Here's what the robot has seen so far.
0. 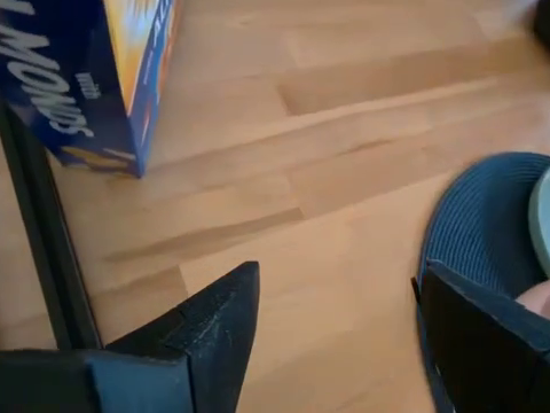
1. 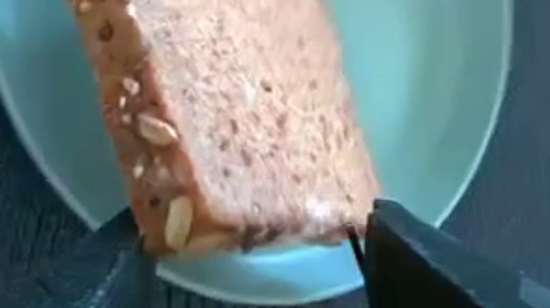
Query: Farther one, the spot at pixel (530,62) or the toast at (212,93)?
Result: The spot at pixel (530,62)
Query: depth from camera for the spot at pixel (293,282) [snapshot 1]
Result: Around 17.7 cm
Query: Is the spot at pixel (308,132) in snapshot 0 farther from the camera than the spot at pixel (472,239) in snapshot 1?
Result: Yes
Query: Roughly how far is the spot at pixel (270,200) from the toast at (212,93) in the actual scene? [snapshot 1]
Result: Around 2.2 cm
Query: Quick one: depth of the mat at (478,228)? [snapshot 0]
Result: Around 35.8 cm
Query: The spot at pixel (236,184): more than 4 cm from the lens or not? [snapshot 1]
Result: Yes
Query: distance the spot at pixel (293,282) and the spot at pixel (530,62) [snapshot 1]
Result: Around 16.3 cm
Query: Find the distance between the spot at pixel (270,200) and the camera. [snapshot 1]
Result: Around 11.4 cm
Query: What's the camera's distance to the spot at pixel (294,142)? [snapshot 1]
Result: Around 13.2 cm
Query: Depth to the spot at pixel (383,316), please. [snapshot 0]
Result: Around 30.7 cm
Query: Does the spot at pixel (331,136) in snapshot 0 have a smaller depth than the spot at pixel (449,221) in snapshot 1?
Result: No
